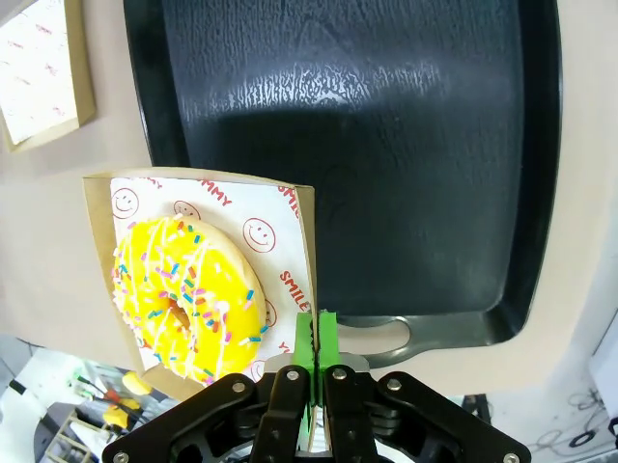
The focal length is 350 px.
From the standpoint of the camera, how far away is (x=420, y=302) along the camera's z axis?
28.7cm

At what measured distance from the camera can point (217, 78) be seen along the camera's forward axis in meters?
0.223

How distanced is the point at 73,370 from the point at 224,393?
848mm

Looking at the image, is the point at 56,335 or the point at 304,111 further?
the point at 56,335

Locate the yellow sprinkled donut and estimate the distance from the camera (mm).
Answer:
[184, 294], 149 mm

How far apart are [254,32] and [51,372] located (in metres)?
0.845

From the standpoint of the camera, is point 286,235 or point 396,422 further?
point 286,235

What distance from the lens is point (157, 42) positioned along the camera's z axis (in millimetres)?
210

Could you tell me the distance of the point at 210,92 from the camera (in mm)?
229

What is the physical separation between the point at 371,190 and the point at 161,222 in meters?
0.149

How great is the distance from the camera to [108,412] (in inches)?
27.52

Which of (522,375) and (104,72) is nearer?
(104,72)

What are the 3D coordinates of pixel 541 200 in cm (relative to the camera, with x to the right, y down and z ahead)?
(16.0, -2.8, 21.0)

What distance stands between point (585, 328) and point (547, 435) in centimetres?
99.1

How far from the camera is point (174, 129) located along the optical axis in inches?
9.52

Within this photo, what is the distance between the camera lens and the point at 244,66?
21.7 centimetres

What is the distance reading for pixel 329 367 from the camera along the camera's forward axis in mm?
104

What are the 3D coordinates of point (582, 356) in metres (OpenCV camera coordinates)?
(1.394, 0.604, 1.361)
